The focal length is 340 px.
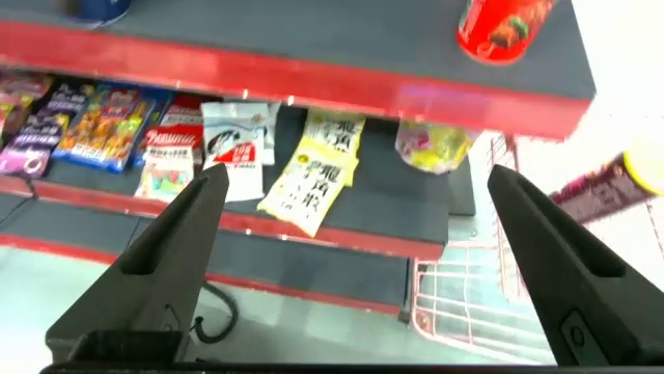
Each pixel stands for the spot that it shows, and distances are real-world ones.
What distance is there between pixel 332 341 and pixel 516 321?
1.924ft

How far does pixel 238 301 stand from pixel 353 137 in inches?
26.09

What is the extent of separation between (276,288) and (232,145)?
505mm

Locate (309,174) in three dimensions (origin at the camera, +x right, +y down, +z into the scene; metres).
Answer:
(-0.042, -0.029, 0.704)

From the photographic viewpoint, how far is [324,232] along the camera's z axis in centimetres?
68.1

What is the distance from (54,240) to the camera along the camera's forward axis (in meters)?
1.091

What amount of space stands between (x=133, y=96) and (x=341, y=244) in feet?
1.909

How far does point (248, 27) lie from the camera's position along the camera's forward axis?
328mm

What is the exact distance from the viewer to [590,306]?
0.234 ft

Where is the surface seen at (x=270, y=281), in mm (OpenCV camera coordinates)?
(-180, 279, 1027)

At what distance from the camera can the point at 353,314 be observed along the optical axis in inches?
42.70

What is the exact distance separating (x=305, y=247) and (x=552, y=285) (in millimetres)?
999

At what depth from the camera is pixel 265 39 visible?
0.319m

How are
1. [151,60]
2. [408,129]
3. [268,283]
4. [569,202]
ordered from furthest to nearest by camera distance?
1. [268,283]
2. [408,129]
3. [569,202]
4. [151,60]

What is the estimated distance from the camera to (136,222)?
1.107m

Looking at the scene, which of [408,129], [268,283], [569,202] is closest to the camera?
[569,202]

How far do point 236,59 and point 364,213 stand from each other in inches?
17.38

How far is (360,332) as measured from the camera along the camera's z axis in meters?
1.062

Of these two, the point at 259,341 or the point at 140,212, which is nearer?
the point at 140,212

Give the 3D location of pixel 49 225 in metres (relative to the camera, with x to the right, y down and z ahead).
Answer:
(-0.913, 0.122, 1.109)

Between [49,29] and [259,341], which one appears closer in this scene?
[49,29]

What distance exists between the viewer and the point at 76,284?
1103 mm
